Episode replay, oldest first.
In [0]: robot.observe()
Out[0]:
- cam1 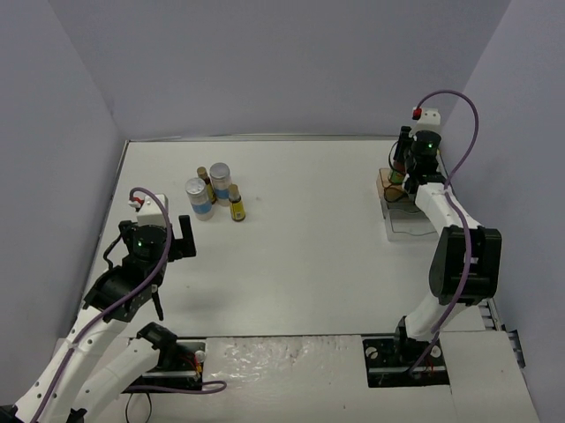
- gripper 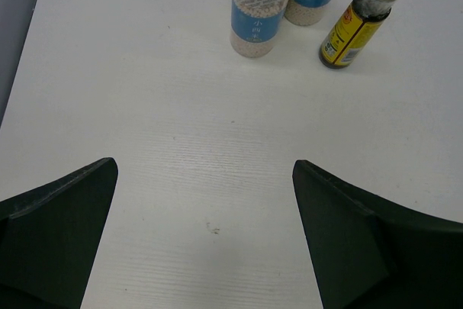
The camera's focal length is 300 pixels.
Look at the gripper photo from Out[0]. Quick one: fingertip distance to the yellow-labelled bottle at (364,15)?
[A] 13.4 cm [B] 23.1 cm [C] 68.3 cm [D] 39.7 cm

B

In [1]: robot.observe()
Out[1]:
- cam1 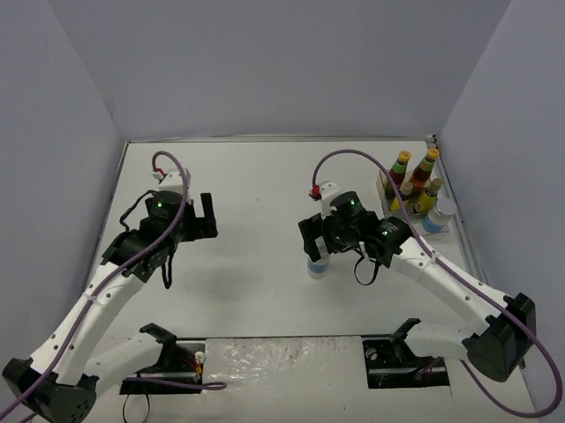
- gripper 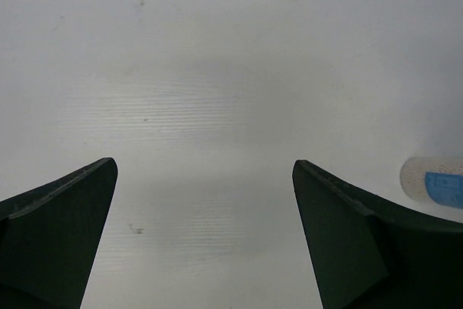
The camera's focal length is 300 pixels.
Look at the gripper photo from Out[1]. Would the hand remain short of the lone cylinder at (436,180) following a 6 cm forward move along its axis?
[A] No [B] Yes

B

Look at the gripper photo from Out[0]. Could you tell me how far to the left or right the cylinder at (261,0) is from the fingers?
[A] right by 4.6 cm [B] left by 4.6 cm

A

